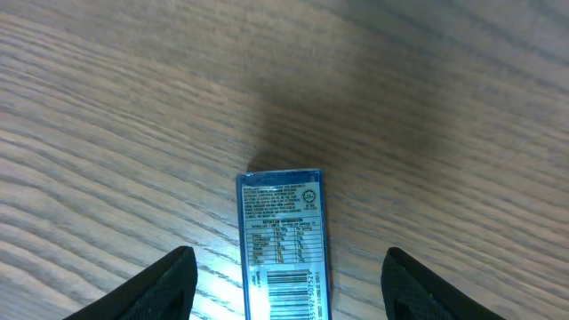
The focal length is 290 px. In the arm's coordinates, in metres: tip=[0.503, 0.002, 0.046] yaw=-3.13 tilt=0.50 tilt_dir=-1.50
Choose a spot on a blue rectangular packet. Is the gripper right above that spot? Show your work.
Blue rectangular packet: at (279, 195)
Going straight down, the gripper lands at: (286, 240)
Gap right in the picture ≈ -0.004 m
Gap up in the picture ≈ 0.020 m
Picture right, in the arm's axes = (cos(yaw), sin(yaw)) = (cos(-3.13), sin(-3.13)) = (-1.000, -0.012)
Picture up, in the arm's axes = (-sin(yaw), cos(yaw)) = (0.012, -1.000)
Move = gap right · picture right + gap up · picture up = -0.004 · (-1.000, -0.012) + 0.020 · (0.012, -1.000) = (0.004, -0.020) m
Goal = tip + move = (0.503, 0.002) + (0.004, -0.020) = (0.507, -0.018) m
Length of the move = √(0.004² + (-0.020)²) = 0.02040 m
Lined up (within 0.02 m)? 0.02040 ≥ 0.02, so no
